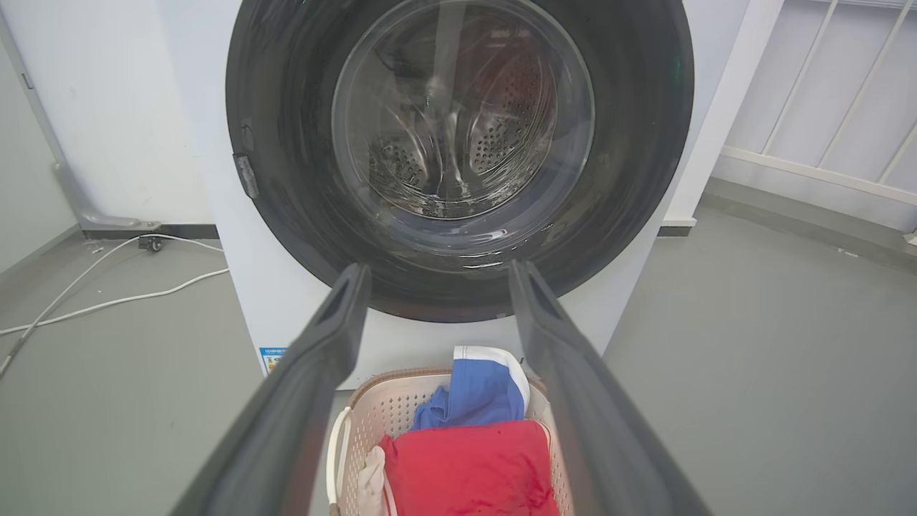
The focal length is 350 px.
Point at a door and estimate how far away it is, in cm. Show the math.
Position in the image: (287, 107)
Edges: (234, 161), (675, 161)
Size in pixels = 675 - 234 = 441 px
Real size ≈ 48.5 cm
Distance from the camera = focal length * real size / size in pixels = 350 * 48.5 / 441 = 38.5 cm
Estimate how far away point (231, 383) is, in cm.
66.6
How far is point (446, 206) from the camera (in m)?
0.511
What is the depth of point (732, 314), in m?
0.940
